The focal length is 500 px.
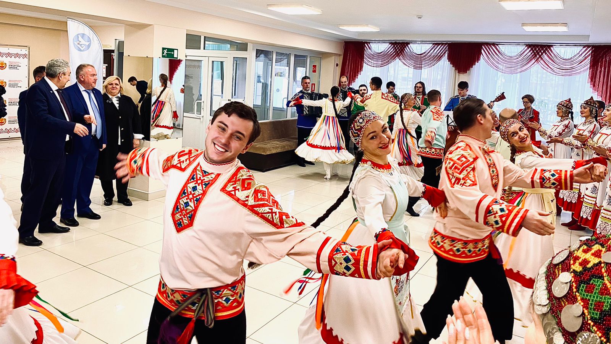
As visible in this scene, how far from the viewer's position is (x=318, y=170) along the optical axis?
29.6 ft

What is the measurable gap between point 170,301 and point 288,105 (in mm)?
6841

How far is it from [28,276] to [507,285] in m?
3.32

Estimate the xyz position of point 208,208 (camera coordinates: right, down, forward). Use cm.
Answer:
(-36, 14, 183)

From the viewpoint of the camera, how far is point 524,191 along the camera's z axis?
3650 millimetres

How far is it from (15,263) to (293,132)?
28.5 ft

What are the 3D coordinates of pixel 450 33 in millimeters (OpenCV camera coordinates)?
(2890, -2769, 9883)

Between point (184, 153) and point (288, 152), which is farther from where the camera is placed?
point (288, 152)

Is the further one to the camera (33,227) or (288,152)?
(288,152)

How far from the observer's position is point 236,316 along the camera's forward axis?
1.96 m

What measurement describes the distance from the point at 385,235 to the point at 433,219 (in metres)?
4.36

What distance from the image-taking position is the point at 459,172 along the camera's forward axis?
2.62 meters

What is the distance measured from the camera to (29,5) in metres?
5.25

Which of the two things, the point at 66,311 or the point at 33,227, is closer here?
the point at 66,311

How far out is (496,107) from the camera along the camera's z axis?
10633mm

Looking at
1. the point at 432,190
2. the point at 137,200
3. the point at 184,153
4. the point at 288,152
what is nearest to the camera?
the point at 184,153

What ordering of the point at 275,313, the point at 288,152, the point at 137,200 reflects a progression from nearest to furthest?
the point at 275,313
the point at 137,200
the point at 288,152

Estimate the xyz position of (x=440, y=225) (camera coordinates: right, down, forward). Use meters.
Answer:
(0.77, 0.30, 2.82)

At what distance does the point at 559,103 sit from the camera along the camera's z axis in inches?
278

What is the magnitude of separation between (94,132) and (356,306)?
12.3 ft

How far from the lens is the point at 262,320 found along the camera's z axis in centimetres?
324

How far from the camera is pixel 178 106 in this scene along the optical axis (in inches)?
240

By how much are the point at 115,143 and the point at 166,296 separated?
13.8 ft
